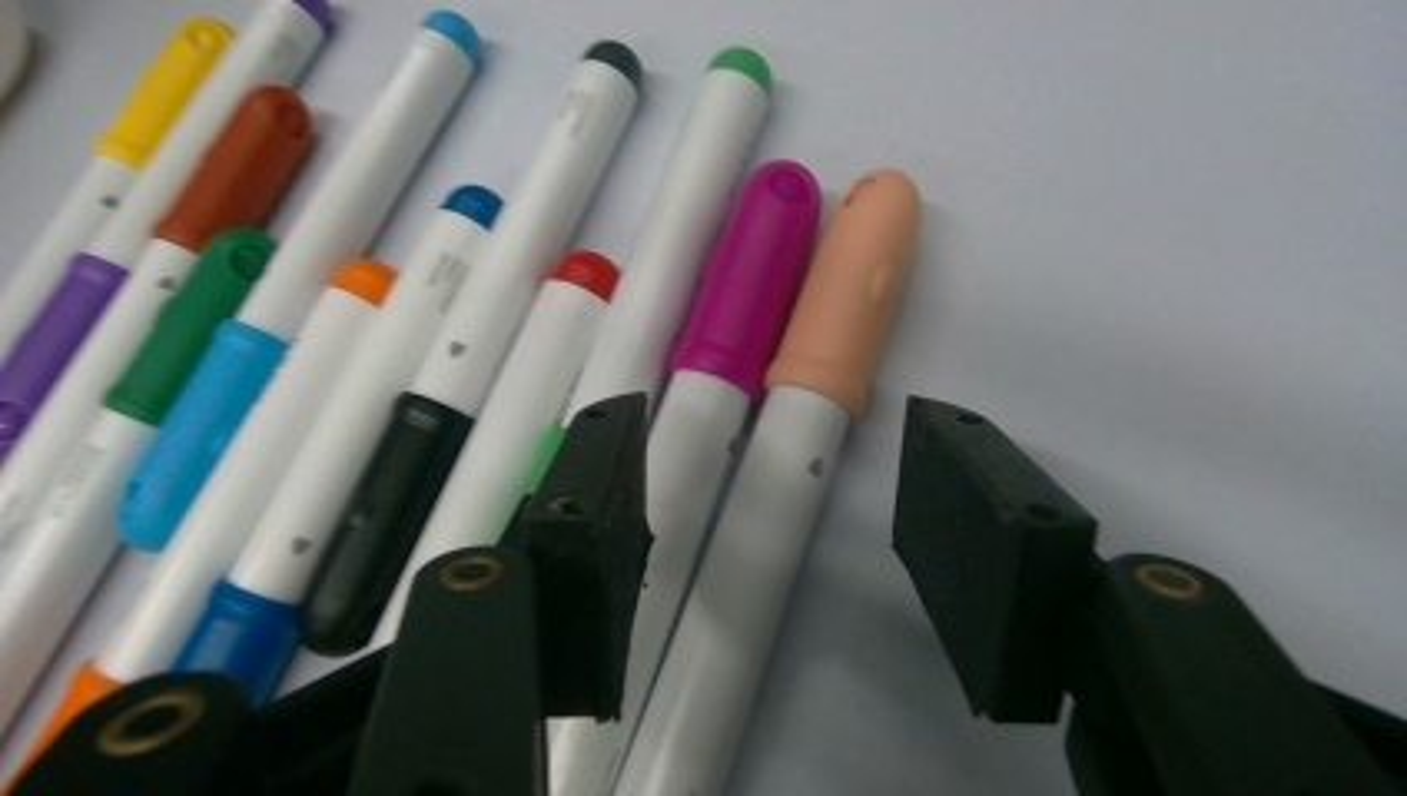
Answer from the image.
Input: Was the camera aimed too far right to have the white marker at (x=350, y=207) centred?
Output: Yes.
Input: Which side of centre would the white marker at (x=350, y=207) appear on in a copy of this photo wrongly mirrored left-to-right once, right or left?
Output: Right.
